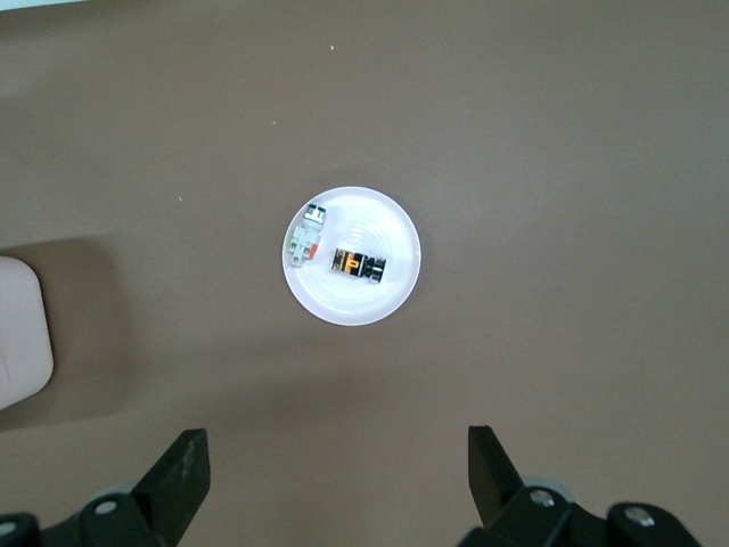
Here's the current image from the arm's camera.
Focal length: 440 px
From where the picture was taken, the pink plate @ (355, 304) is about 60.2 centimeters away.
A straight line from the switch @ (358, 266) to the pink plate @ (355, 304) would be 6.1 centimeters long.
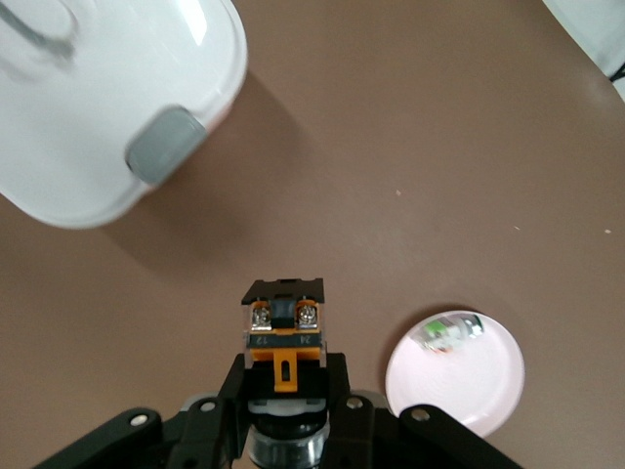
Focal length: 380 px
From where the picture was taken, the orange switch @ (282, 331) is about 13.0 centimeters away.
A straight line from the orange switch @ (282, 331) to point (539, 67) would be 51.2 centimeters long.
